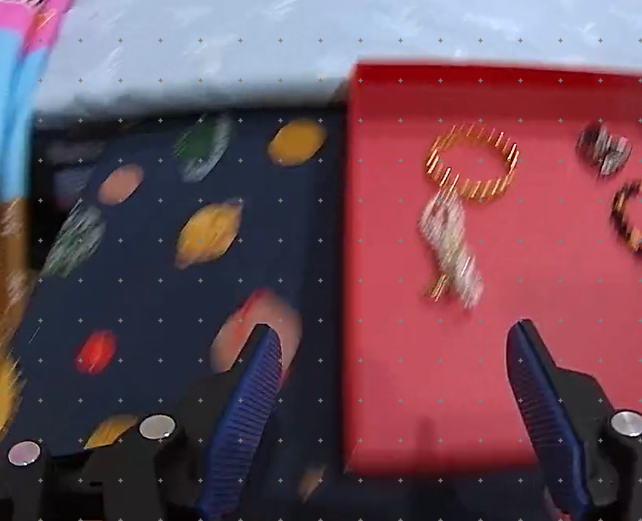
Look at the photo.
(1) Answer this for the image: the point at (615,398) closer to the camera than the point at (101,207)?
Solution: yes
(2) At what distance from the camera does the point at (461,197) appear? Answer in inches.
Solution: 10.8
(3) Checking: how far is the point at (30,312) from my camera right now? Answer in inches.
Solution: 10.0
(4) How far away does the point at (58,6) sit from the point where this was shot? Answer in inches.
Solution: 15.1
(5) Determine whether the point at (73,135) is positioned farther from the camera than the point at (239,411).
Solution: yes
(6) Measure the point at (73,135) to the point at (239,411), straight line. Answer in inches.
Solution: 12.9
